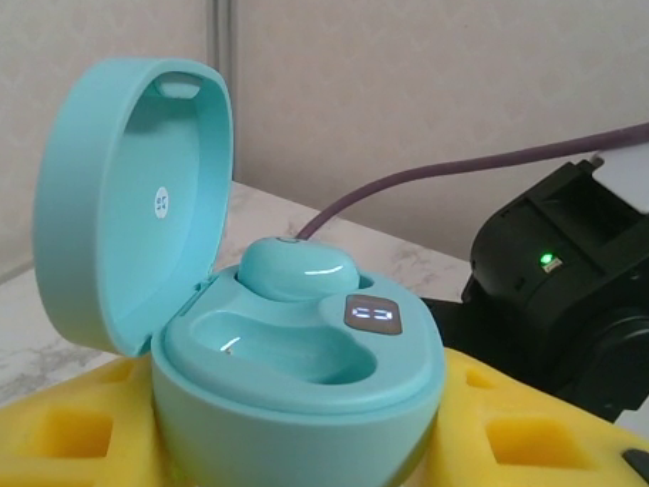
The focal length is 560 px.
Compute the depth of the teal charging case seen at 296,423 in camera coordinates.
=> Depth: 0.059 m.
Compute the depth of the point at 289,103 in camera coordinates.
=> Depth: 0.851 m.
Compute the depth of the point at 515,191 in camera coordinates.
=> Depth: 0.738 m.
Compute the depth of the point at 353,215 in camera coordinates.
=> Depth: 0.882 m.
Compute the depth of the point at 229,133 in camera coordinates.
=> Depth: 0.103 m.
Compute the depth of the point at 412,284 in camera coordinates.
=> Depth: 0.682 m.
